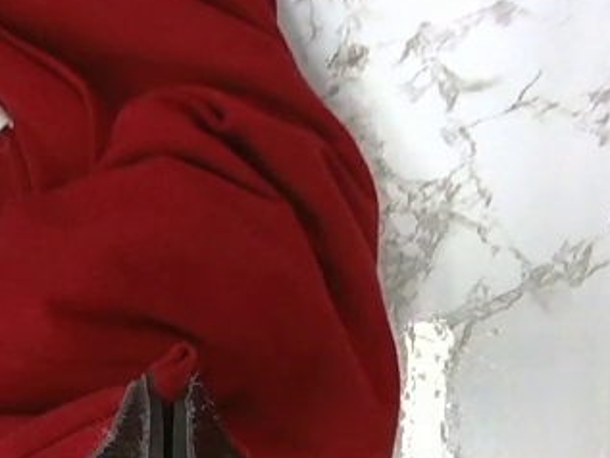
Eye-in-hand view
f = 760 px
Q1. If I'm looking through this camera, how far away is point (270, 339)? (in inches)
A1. The distance from the camera to point (270, 339) is 8.5 in.

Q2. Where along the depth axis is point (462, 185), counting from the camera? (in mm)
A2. Point (462, 185) sits 255 mm from the camera.

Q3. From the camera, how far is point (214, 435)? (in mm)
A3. The depth of point (214, 435) is 109 mm.

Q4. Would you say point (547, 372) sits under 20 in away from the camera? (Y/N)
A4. Y

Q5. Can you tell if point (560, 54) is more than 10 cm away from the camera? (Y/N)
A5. Y

